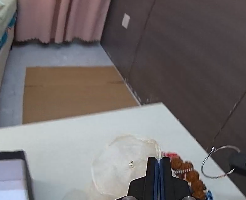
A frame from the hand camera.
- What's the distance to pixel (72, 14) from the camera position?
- about 1420 millimetres
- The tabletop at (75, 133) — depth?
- about 297 millimetres
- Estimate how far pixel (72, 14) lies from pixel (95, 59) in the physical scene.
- about 426 millimetres
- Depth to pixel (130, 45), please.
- about 1244 millimetres
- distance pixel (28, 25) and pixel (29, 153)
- about 1438 millimetres
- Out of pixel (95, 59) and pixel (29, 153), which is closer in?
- pixel (29, 153)
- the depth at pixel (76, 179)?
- about 234 millimetres
